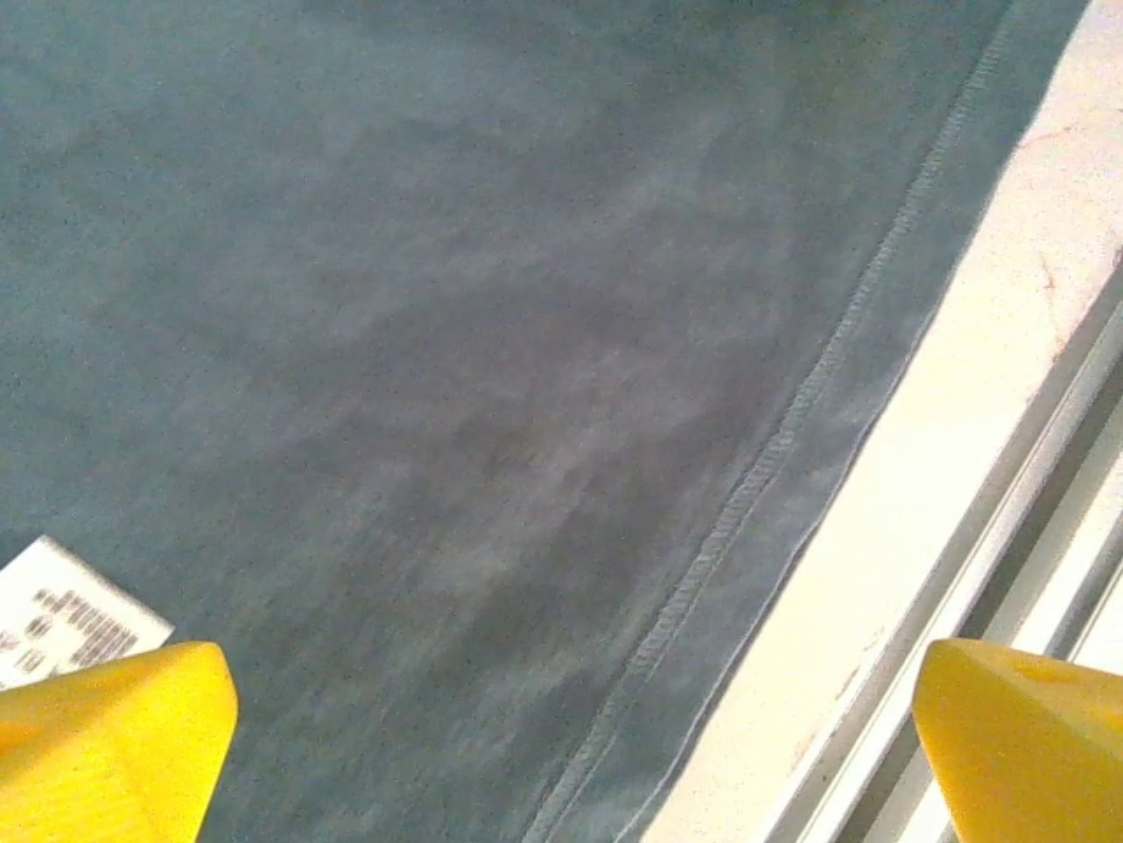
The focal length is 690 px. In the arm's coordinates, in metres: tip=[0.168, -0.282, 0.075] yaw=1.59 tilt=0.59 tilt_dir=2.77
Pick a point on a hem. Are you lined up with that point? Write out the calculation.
Hem: at (772, 455)
Where the gripper would land: (508, 607)
Error right in the picture ≈ 0.064 m
Error up in the picture ≈ 0.033 m
Picture right, in the arm's axes = (cos(yaw), sin(yaw)) = (cos(1.59), sin(1.59)) = (-0.019, 1.000)
Picture up, in the arm's axes = (-sin(yaw), cos(yaw)) = (-1.000, -0.019)
Move = error right * picture right + error up * picture up = 0.064 * (-0.019, 1.000) + 0.033 * (-1.000, -0.019) = (-0.034, 0.063) m
Goal = tip + move = (0.168, -0.282) + (-0.034, 0.063) = (0.134, -0.219) m
Length of the move = sqrt((-0.034)^2 + 0.063^2) = 0.072 m
Lined up (within 0.02 m)? 0.072 >= 0.02, so no
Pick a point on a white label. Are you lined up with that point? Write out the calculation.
White label: at (71, 615)
Where the gripper would land: (508, 607)
Error right in the picture ≈ -0.084 m
Error up in the picture ≈ 0.003 m
Picture right, in the arm's axes = (cos(yaw), sin(yaw)) = (cos(1.59), sin(1.59)) = (-0.019, 1.000)
Picture up, in the arm's axes = (-sin(yaw), cos(yaw)) = (-1.000, -0.019)
Move = error right * picture right + error up * picture up = -0.084 * (-0.019, 1.000) + 0.003 * (-1.000, -0.019) = (-0.001, -0.084) m
Goal = tip + move = (0.168, -0.282) + (-0.001, -0.084) = (0.167, -0.366) m
Length of the move = sqrt((-0.001)^2 + (-0.084)^2) = 0.084 m
Lined up (within 0.02 m)? 0.084 >= 0.02, so no
